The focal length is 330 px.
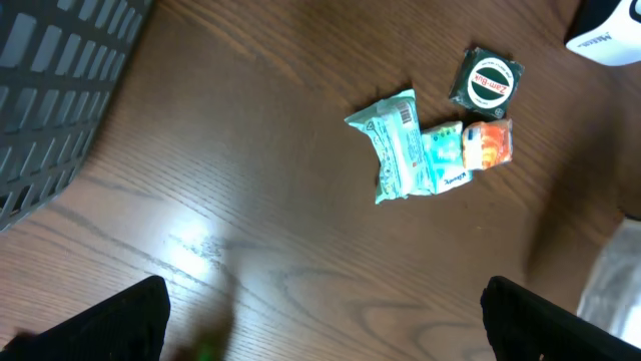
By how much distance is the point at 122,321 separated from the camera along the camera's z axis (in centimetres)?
7.3

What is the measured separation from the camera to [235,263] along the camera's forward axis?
1.253 ft

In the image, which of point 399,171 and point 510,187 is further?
point 510,187

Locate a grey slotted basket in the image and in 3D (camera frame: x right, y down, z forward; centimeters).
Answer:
(50, 80), at (-17.0, -6.3, 20.0)

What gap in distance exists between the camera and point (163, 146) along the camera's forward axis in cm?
34.3

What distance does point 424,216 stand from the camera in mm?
415

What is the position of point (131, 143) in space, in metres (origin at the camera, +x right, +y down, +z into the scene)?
(-0.199, -0.039, 0.336)

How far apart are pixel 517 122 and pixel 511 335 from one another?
40.4 centimetres

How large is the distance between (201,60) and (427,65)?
0.821ft

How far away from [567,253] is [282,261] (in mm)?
414

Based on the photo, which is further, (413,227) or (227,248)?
(413,227)

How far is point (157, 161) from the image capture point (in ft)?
1.129

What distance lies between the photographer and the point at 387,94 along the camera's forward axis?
0.375 m

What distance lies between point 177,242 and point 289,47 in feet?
0.811

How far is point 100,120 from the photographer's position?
1.056 feet

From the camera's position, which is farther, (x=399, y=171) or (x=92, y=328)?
(x=399, y=171)

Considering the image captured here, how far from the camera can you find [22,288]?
343mm

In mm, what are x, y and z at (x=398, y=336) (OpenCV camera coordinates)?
(103, 213, 444)
